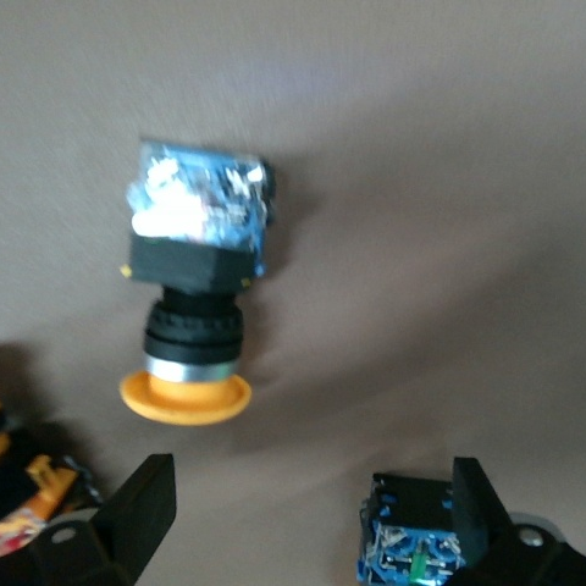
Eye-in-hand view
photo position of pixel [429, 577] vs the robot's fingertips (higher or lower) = lower
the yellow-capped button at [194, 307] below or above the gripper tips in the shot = above
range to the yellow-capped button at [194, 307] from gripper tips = 72 mm
